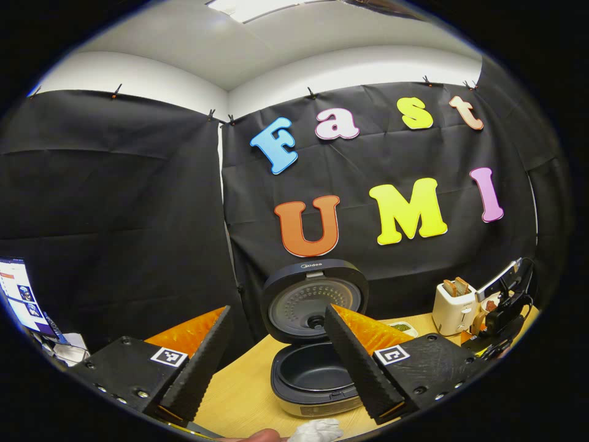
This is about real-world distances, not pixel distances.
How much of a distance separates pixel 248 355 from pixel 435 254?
83.1 centimetres

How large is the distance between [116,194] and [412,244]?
119.9 centimetres

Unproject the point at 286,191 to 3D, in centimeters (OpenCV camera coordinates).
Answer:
(-3.7, -16.5, 94.6)

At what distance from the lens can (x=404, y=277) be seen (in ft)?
2.25

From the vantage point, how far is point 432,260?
0.66 m

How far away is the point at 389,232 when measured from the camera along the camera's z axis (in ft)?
2.44

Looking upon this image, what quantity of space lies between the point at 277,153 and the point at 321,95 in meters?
0.50

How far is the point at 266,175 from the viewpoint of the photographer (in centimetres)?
97.9

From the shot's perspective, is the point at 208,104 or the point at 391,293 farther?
the point at 208,104

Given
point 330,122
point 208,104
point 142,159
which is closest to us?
point 142,159

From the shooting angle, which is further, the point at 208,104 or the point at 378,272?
the point at 208,104

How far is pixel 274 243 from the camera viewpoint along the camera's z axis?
3.066ft

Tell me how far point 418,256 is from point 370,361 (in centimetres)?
78.8

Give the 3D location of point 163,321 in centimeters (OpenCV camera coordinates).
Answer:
(-52.8, 47.2, 56.7)

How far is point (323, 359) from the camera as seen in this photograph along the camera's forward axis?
357 mm

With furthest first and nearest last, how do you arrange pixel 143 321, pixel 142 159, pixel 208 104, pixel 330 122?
pixel 208 104, pixel 330 122, pixel 142 159, pixel 143 321

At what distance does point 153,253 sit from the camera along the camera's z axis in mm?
623

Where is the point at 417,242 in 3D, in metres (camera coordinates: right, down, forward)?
(0.513, 0.098, 0.697)

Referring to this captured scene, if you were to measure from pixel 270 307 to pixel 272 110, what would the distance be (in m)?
1.14

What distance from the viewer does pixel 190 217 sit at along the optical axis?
0.81 metres

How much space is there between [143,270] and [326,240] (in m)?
0.78

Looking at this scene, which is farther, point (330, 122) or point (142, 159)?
point (330, 122)

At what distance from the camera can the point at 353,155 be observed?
0.84 meters
